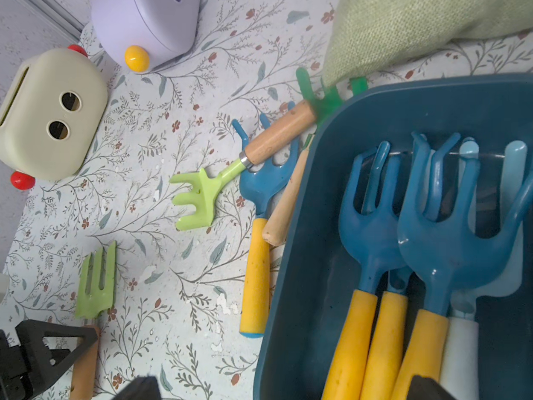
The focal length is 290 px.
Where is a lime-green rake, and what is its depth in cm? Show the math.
Location: (96, 297)
Edges: (93, 318), (97, 251)
Apparent span = sqrt((97 - 93)^2 + (318 - 251)^2) = 67 px
Actual span ≈ 8.8 cm
Distance from the camera = focal length * actual span / apparent span = 290 * 8.8 / 67 = 38.1 cm
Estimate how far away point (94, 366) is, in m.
0.350
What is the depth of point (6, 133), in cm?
41.7
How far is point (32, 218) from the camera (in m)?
0.537
